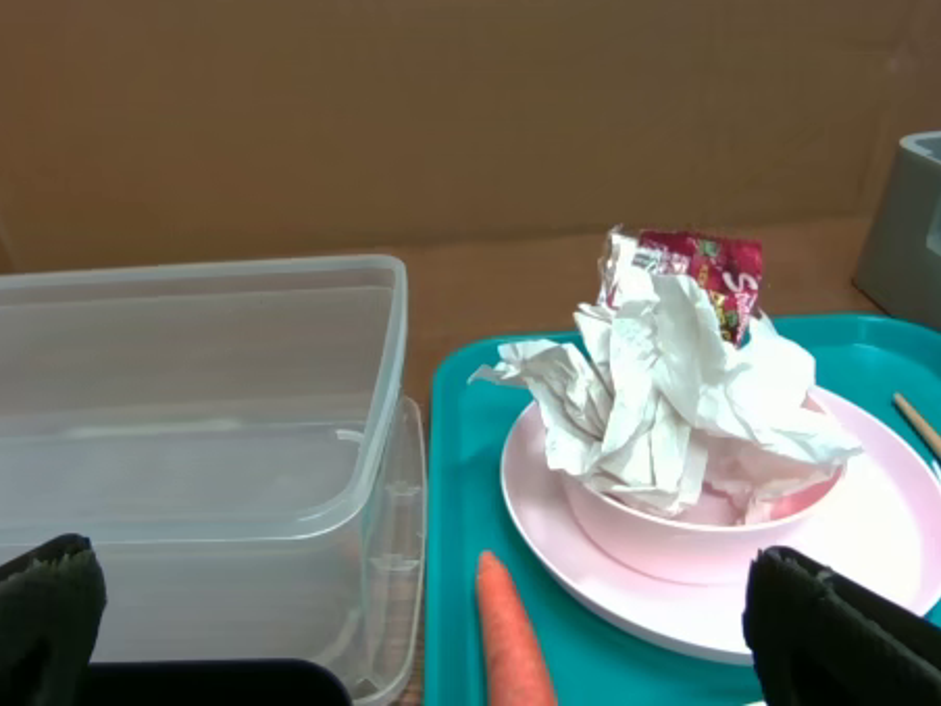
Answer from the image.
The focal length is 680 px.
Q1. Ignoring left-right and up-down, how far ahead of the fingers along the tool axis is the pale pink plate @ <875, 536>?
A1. 0.142 metres

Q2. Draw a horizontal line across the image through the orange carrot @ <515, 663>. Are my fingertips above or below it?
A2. above

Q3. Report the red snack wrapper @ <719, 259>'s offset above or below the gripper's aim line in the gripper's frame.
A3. down: 0.029 metres

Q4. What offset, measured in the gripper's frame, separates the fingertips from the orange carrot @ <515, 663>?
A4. right: 0.031 metres, down: 0.133 metres, forward: 0.089 metres

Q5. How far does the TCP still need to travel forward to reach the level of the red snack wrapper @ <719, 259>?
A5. 0.211 metres

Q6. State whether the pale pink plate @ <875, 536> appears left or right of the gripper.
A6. right

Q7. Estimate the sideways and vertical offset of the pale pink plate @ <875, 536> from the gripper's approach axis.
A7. right: 0.186 metres, down: 0.125 metres

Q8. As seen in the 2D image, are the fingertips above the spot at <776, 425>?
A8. no

